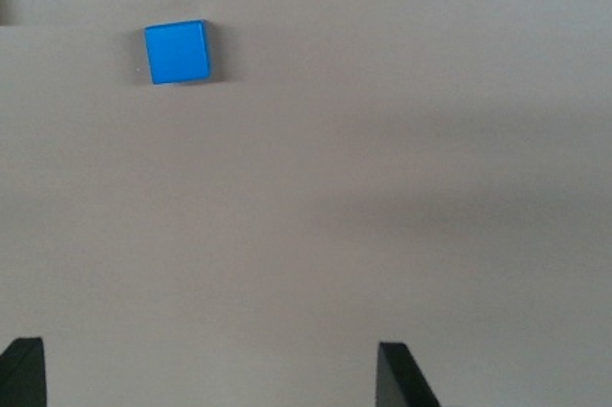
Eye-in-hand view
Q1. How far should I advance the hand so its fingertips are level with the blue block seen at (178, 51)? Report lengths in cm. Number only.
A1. 34

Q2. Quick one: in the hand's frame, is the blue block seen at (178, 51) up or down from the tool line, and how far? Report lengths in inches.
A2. up 4

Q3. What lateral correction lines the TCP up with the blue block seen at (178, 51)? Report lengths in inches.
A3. left 2

